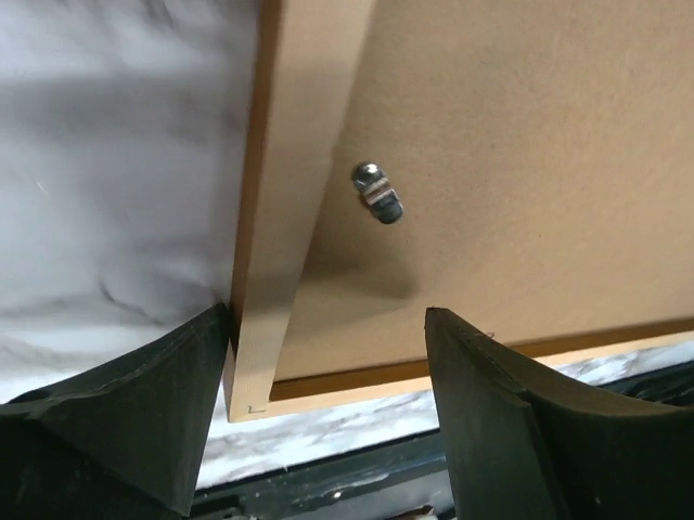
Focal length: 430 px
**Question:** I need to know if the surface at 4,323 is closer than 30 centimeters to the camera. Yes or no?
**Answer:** yes

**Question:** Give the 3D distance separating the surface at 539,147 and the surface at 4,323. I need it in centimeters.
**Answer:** Looks like 16.8 centimeters.

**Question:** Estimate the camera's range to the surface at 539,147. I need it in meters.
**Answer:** The depth is 0.130 meters.

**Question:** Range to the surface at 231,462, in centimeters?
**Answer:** Estimated at 26.3 centimeters.

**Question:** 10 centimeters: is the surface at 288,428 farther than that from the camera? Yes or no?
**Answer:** yes

